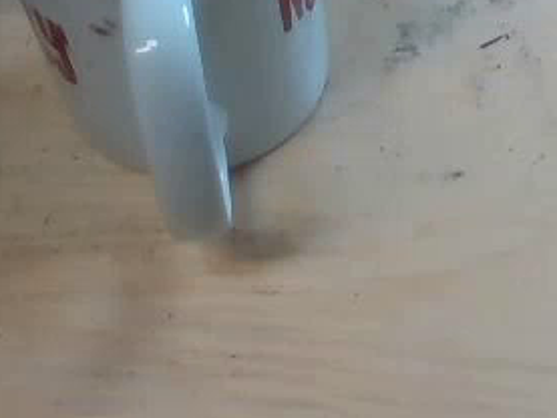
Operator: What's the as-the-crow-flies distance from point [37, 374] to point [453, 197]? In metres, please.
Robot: approx 0.121 metres
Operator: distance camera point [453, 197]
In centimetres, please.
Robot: Approximately 33.5 centimetres.
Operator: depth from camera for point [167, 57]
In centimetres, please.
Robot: It's about 27.1 centimetres away.
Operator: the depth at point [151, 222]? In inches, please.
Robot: I'd estimate 13.5 inches.
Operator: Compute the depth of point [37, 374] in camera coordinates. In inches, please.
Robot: 12.5 inches, roughly.
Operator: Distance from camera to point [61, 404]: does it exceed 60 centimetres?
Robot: no
